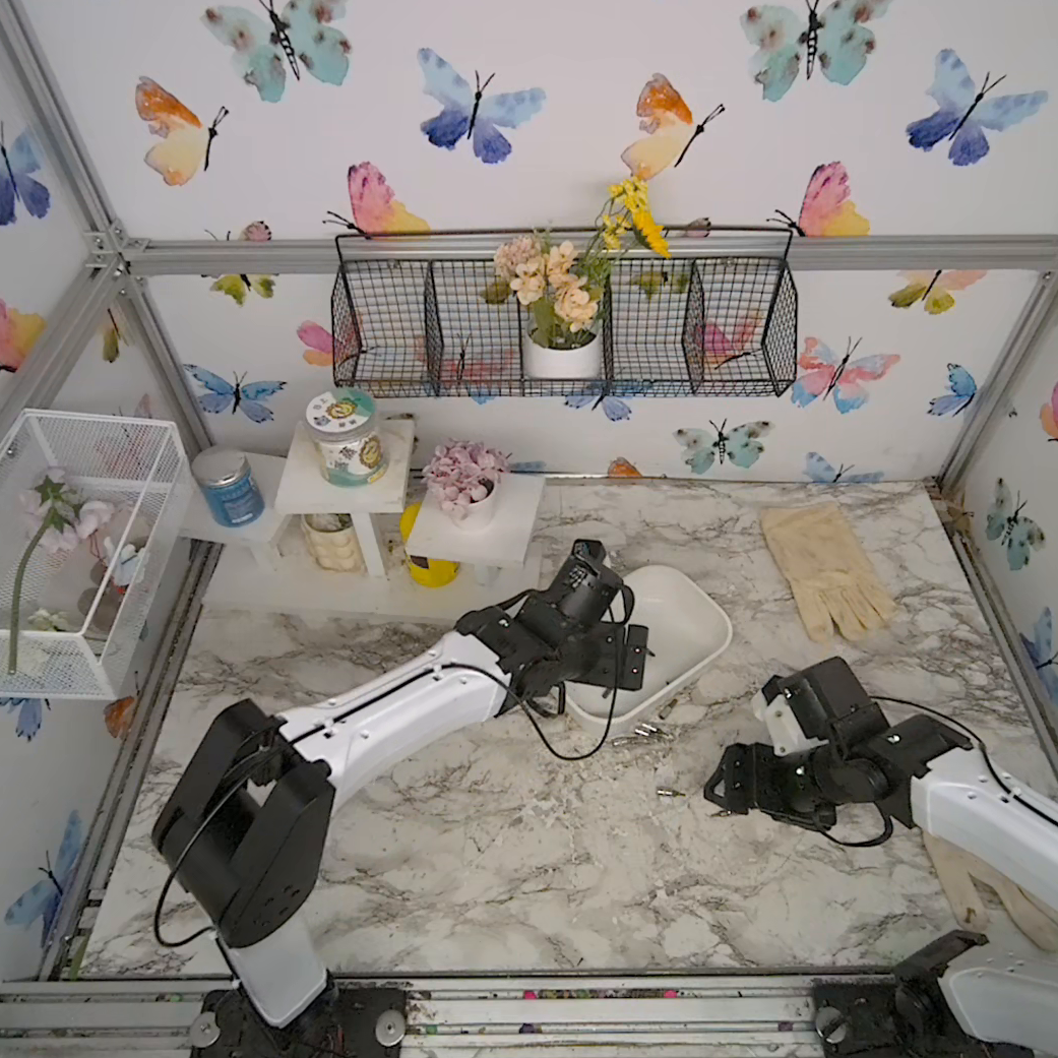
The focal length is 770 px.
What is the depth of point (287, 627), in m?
1.063
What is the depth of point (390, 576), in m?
1.098
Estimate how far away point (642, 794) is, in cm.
91.0
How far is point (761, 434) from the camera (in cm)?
119.9
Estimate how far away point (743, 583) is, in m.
1.113
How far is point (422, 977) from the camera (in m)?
0.797
